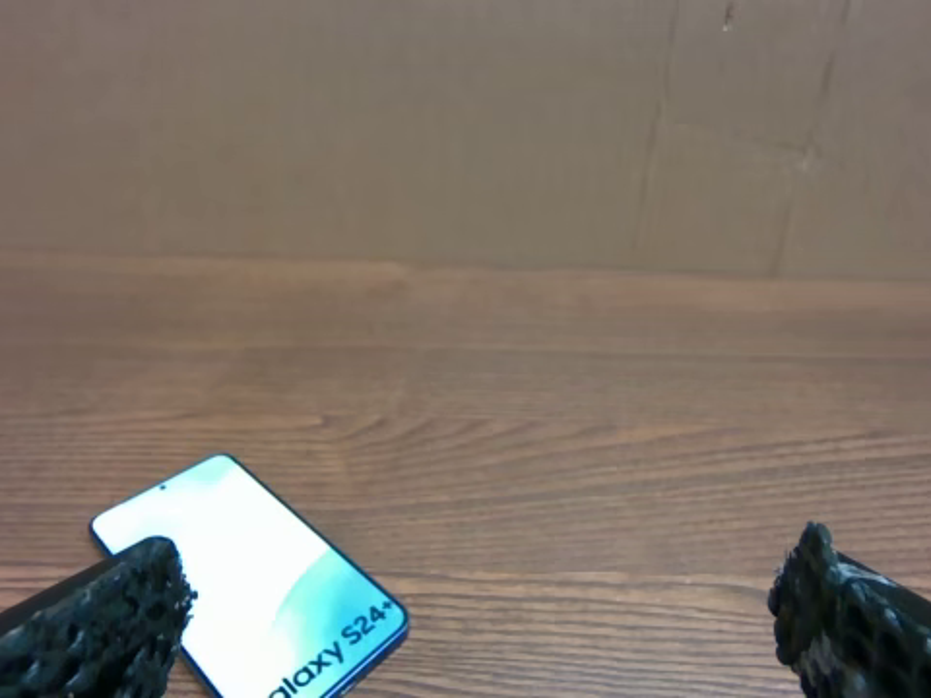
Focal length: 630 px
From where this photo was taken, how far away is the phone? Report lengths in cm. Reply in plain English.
Maybe 26.1 cm.
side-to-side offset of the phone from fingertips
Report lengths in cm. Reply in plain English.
My estimate is 8.2 cm left.
